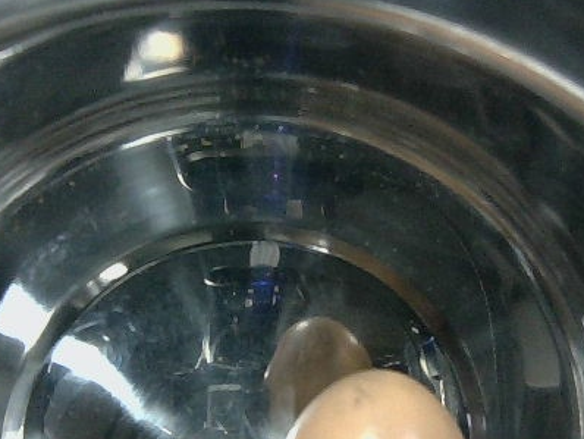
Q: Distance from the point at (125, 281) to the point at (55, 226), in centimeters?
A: Approximately 2.5 centimeters.
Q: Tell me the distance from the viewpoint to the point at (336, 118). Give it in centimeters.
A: Approximately 16.4 centimeters.
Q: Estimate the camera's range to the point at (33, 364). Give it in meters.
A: Approximately 0.185 meters.
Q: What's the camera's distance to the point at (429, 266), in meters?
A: Approximately 0.184 meters.
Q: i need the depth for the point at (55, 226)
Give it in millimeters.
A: Approximately 174 millimeters.
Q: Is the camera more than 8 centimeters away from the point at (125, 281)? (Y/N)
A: Y.
